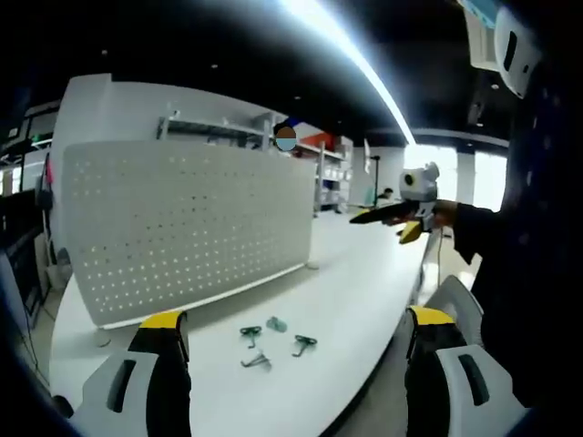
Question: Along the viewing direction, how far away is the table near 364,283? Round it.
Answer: About 56 centimeters.

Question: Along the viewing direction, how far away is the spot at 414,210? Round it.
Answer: About 33 centimeters.

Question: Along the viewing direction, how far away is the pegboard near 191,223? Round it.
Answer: About 36 centimeters.

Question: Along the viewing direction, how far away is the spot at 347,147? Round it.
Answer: About 493 centimeters.

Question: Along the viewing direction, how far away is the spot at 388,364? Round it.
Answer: About 24 centimeters.

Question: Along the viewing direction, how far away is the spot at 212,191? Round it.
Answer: About 39 centimeters.

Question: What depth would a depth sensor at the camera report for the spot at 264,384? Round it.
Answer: About 21 centimeters.

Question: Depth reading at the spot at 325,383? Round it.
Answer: About 22 centimeters.

